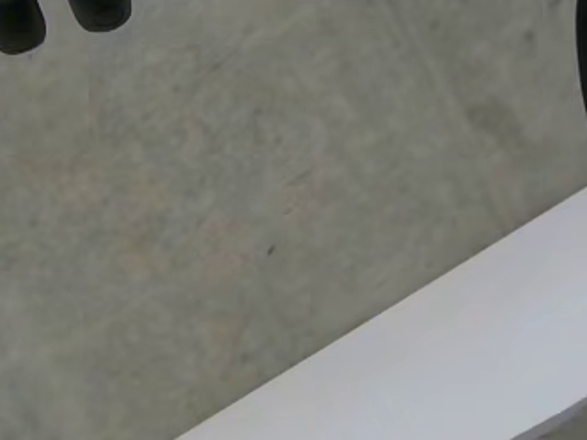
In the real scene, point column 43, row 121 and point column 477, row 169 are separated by 38.0 centimeters, point to point.
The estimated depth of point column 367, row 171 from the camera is 62.2 centimeters.
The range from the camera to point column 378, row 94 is 62.1 centimeters.
